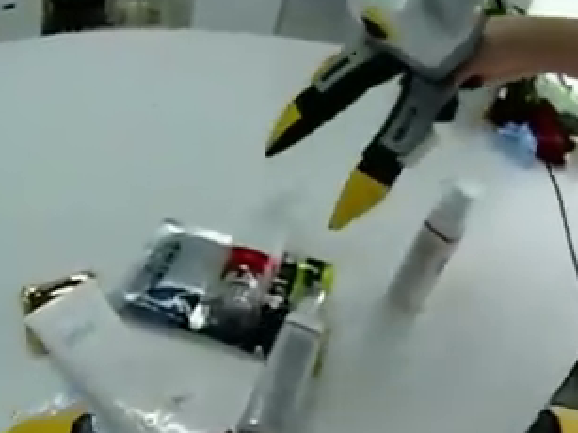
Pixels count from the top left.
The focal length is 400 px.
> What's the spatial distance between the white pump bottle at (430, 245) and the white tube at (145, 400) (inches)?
approx. 9.0 inches
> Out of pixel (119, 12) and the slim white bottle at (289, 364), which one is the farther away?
pixel (119, 12)
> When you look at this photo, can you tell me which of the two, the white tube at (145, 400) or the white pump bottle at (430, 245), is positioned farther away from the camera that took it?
the white pump bottle
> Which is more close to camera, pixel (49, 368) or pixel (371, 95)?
pixel (49, 368)
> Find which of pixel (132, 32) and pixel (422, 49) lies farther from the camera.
pixel (132, 32)
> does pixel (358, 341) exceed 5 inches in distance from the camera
yes
